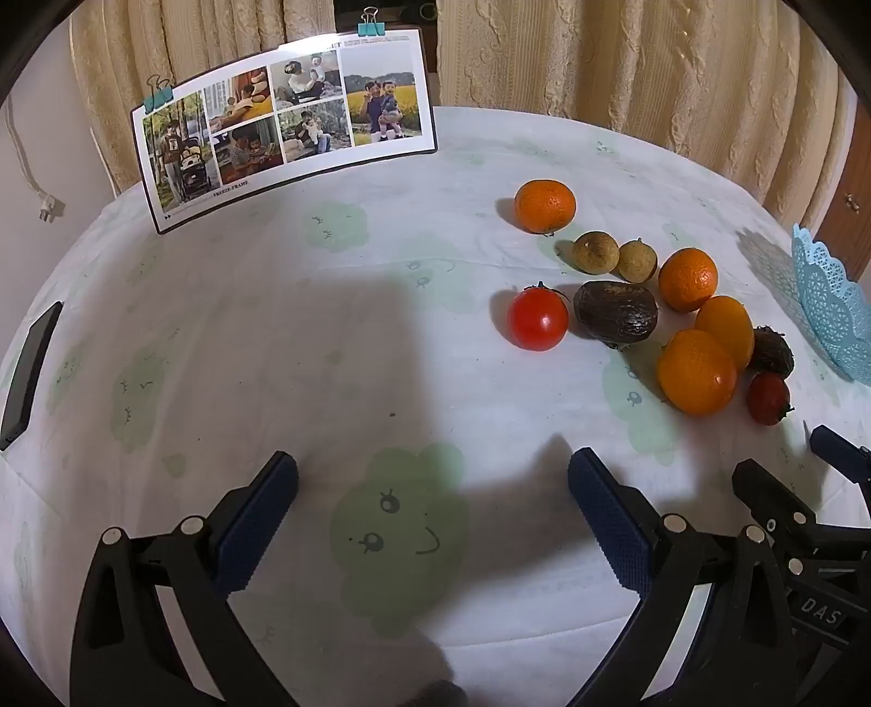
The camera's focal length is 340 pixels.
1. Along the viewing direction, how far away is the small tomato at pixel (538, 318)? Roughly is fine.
About 129 mm.
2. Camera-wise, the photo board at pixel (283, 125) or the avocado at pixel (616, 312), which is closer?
Pretty sure it's the avocado.
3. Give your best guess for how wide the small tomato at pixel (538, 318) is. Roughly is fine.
I'd put it at 26 mm.
